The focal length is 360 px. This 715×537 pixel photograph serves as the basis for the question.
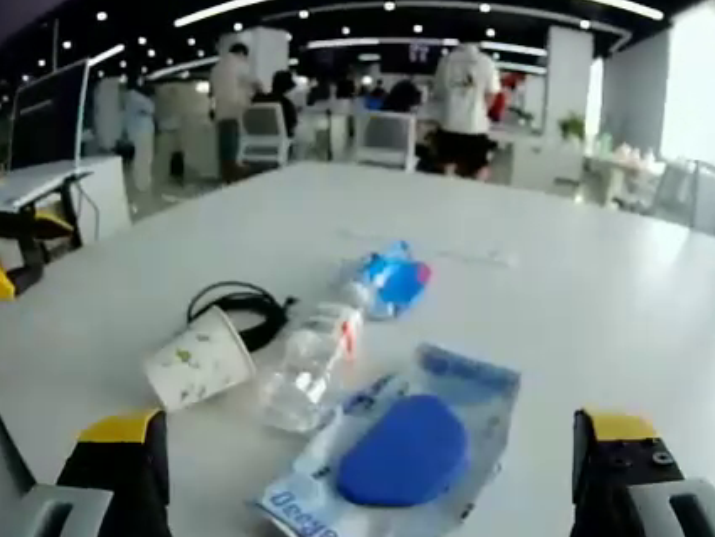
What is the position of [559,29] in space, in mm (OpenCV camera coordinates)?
(3062, -3630, 3884)

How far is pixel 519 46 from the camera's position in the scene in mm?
4365

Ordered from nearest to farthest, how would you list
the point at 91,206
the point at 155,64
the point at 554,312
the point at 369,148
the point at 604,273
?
the point at 554,312, the point at 604,273, the point at 91,206, the point at 369,148, the point at 155,64

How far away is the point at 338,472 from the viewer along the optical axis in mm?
210

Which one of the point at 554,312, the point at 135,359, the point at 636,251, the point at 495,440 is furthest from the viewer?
the point at 636,251

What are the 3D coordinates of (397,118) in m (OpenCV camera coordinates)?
(0.287, -1.073, 2.391)

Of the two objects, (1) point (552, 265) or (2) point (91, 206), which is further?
(2) point (91, 206)

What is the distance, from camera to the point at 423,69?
284.0 centimetres

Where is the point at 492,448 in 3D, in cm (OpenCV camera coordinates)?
(9.5, 12.9, 21.9)

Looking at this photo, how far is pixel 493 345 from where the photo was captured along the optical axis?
1.156 feet

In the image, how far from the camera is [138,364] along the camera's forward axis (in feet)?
0.997

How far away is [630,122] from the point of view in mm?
3607

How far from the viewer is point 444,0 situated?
3.913m

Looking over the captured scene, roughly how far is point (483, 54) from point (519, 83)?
3.104m

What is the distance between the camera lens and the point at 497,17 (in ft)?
13.489

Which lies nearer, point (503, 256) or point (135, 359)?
point (135, 359)

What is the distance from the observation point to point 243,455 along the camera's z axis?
22.9 cm

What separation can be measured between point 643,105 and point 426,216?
4.862m

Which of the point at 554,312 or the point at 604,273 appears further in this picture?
the point at 604,273

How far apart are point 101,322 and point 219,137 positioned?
3.471 metres

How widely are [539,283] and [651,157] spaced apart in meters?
3.391

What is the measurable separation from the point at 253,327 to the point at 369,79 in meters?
3.442

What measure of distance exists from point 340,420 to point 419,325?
160 mm
